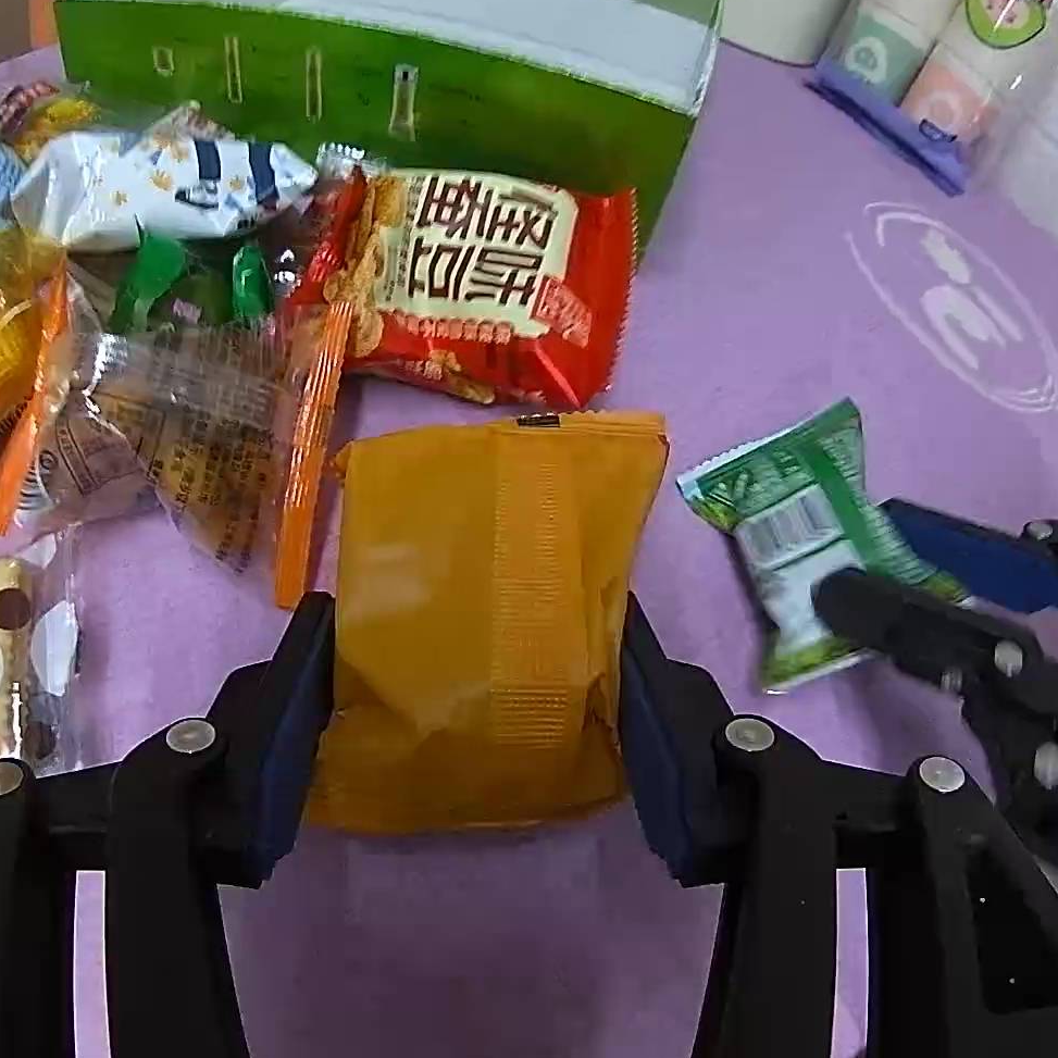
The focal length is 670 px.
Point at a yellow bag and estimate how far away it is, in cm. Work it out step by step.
Location: (487, 547)
Edges: (337, 609), (621, 632)
Size in pixels = √((621 - 337)² + (632 - 609)²) = 285 px
Real size ≈ 4.6 cm
Distance = focal length × real size / size in pixels = 670 × 4.6 / 285 = 10.8 cm
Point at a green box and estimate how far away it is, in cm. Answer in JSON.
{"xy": [426, 41], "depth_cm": 18.7}
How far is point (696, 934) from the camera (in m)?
0.112
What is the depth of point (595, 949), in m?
0.109
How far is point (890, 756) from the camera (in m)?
0.139
